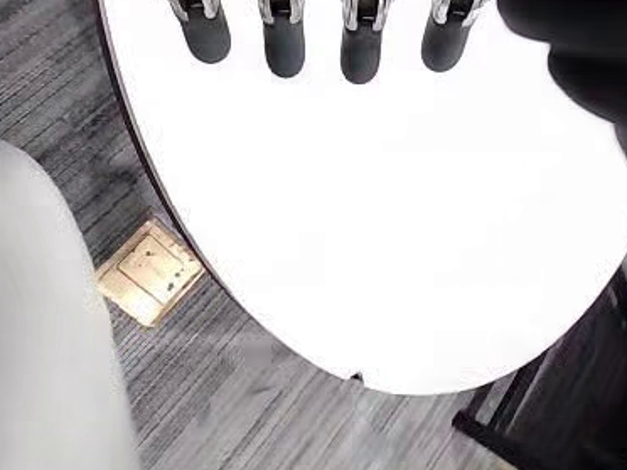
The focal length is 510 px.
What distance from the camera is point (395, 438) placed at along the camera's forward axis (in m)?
0.910

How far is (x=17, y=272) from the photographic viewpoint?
0.484 ft

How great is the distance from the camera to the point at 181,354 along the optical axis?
30.23 inches

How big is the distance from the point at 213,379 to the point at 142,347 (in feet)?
0.402

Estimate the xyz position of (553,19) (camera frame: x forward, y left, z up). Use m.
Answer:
(0.063, -0.031, 0.028)

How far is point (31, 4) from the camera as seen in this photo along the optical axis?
0.624m

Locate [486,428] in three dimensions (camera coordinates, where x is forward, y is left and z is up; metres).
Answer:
(0.966, -0.323, -0.358)

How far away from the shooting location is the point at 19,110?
0.631 meters

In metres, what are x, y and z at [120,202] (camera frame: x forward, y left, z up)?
(0.715, 0.265, 0.046)

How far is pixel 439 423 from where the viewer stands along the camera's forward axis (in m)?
0.933

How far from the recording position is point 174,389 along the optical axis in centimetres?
77.0

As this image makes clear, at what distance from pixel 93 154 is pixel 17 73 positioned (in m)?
0.127

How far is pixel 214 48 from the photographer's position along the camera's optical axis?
155 mm

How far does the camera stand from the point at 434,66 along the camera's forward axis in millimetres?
145
